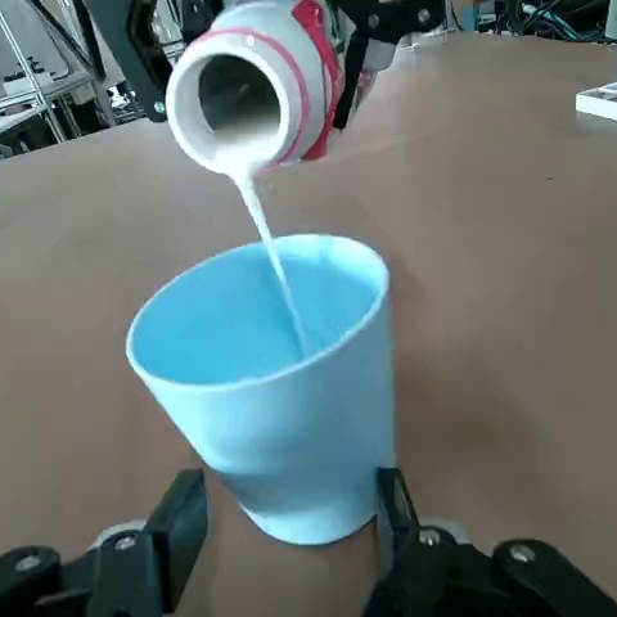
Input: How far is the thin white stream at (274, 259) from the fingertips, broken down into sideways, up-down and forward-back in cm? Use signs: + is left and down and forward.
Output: [0.7, -7.0, 1.7]
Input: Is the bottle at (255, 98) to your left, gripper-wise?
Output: Yes.
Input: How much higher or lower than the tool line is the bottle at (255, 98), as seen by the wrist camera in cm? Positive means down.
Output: -11.9
